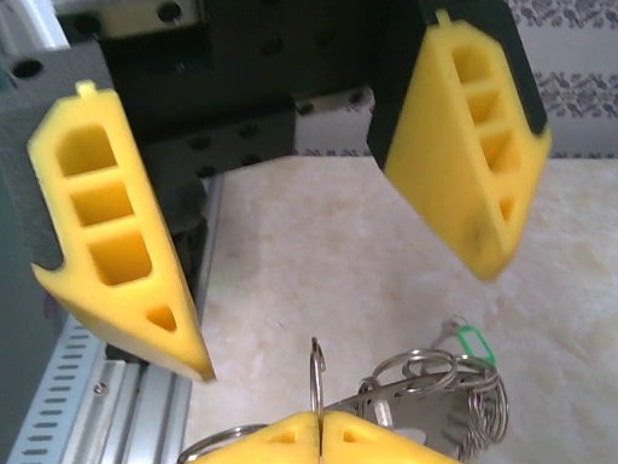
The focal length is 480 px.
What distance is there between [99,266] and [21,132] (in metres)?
0.031

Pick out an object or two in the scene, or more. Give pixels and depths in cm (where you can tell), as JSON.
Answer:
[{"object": "green tag", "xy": [473, 347], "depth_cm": 44.3}, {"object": "keyring", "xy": [429, 386]}]

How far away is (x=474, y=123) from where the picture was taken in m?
0.125

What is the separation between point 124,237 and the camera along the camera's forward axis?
3.80 inches

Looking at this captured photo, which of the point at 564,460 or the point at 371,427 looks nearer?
the point at 371,427

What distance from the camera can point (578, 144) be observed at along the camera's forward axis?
2.556 ft

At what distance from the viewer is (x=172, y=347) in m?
0.094

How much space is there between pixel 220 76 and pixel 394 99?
2.04 inches

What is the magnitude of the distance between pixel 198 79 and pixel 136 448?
32.8 cm

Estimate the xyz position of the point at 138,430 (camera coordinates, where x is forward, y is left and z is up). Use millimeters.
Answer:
(375, 137, -160)

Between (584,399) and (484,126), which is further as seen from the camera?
(584,399)

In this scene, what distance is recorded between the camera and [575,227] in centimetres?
58.6

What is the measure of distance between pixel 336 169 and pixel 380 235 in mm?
145

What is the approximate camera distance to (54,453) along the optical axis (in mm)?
357

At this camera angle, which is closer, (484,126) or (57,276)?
(57,276)

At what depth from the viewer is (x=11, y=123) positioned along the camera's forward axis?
0.319ft

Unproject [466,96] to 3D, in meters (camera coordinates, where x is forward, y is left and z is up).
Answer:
(0.119, -0.039, 0.034)

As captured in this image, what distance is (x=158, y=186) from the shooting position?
0.524ft
